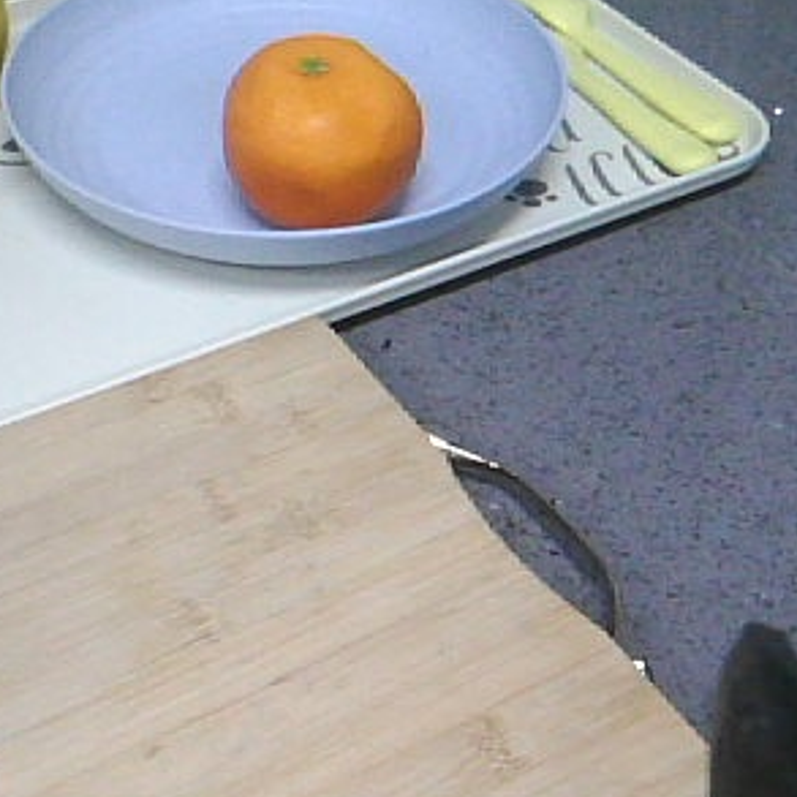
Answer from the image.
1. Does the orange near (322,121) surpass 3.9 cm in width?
yes
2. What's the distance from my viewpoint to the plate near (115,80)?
58.5 cm
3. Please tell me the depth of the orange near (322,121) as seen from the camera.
46.7 cm
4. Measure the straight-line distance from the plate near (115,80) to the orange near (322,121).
16.0 cm
